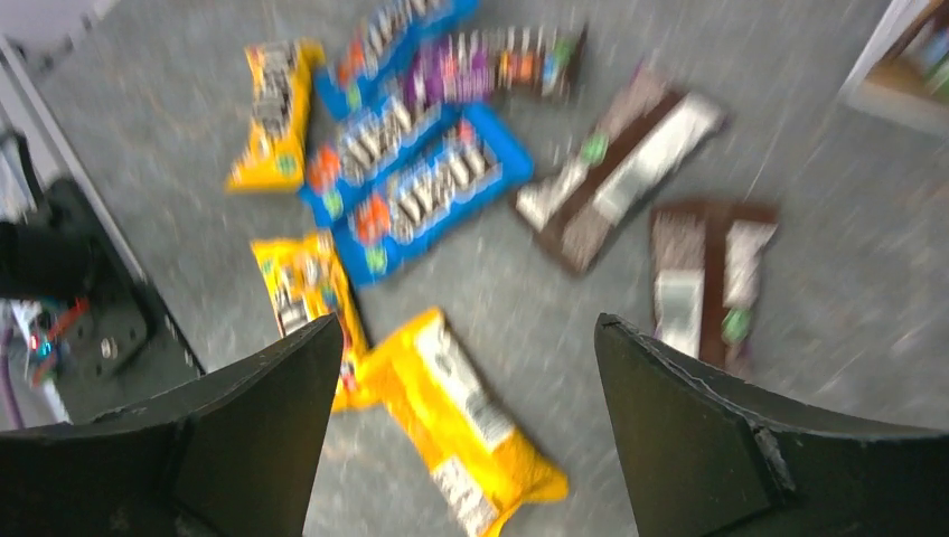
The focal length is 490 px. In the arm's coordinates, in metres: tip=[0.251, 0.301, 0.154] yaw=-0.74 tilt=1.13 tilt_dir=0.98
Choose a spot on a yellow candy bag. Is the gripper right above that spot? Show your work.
Yellow candy bag: pixel (268, 167)
Where the gripper would land: (541, 350)
Error right in the picture ≈ -0.188 m
Error up in the picture ≈ 0.130 m
Picture right, in the arm's axes = (cos(yaw), sin(yaw)) = (cos(-0.74), sin(-0.74)) = (0.738, -0.674)
Picture up, in the arm's axes = (-sin(yaw), cos(yaw)) = (0.674, 0.738)
Move = error right × picture right + error up × picture up = -0.188 × (0.738, -0.674) + 0.130 × (0.674, 0.738) = (-0.051, 0.223) m
Target = tip + move = (0.251, 0.301) + (-0.051, 0.223) = (0.200, 0.524) m
Length of the move = √((-0.051)² + 0.223²) = 0.229 m
Lined up (within 0.02 m)? 0.229 ≥ 0.02, so no
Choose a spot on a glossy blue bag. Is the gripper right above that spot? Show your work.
Glossy blue bag: pixel (420, 201)
Where the gripper would land: (541, 350)
Error right in the picture ≈ -0.072 m
Error up in the picture ≈ 0.093 m
Picture right, in the arm's axes = (cos(yaw), sin(yaw)) = (cos(-0.74), sin(-0.74)) = (0.738, -0.674)
Picture up, in the arm's axes = (-sin(yaw), cos(yaw)) = (0.674, 0.738)
Move = error right × picture right + error up × picture up = -0.072 × (0.738, -0.674) + 0.093 × (0.674, 0.738) = (0.010, 0.117) m
Target = tip + move = (0.251, 0.301) + (0.010, 0.117) = (0.261, 0.418) m
Length of the move = √(0.010² + 0.117²) = 0.117 m
Lined up (within 0.02 m)? 0.117 ≥ 0.02, so no
